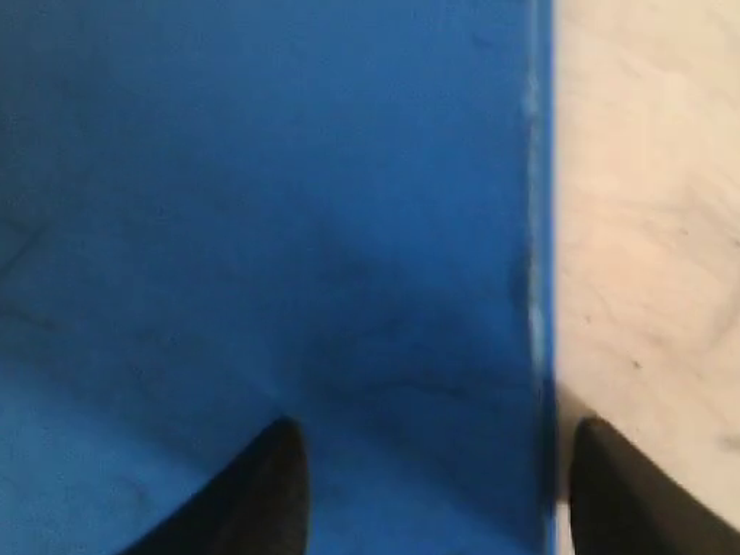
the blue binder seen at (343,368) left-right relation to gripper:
left
